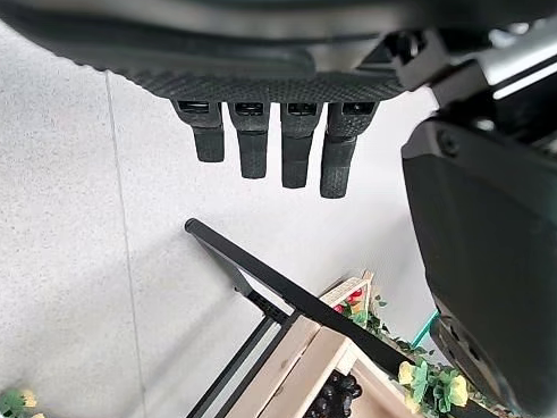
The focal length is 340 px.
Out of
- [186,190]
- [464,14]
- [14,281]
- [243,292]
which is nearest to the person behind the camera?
[464,14]

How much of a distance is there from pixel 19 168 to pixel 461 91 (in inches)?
21.11

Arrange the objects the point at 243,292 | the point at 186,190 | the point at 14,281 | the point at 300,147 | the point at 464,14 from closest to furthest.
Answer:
1. the point at 464,14
2. the point at 300,147
3. the point at 14,281
4. the point at 186,190
5. the point at 243,292

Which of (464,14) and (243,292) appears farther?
(243,292)

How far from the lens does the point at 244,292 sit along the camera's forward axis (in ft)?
2.871

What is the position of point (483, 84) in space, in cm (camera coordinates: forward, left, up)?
(5.3, -3.1, 1.9)

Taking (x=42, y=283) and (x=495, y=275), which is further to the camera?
(x=42, y=283)

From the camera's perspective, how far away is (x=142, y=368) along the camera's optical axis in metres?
0.721

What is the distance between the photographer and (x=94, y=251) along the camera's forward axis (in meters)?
0.553

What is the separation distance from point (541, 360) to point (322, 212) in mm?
984

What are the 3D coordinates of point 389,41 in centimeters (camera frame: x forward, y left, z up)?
(5.5, -1.7, 2.6)

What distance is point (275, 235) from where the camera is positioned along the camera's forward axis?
2.932ft

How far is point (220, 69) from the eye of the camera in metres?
0.063

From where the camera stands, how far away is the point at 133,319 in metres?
0.657

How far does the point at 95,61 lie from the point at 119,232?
0.568 m

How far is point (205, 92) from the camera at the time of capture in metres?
0.075

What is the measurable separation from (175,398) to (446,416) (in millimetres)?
674

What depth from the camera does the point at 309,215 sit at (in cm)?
98.4

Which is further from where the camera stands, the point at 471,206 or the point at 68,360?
the point at 68,360

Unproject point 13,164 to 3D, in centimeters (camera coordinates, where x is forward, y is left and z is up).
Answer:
(43.6, 34.4, 5.8)

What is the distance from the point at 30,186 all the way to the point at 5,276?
0.442ft

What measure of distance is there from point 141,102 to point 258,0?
1.749 feet

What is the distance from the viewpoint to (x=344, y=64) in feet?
0.201
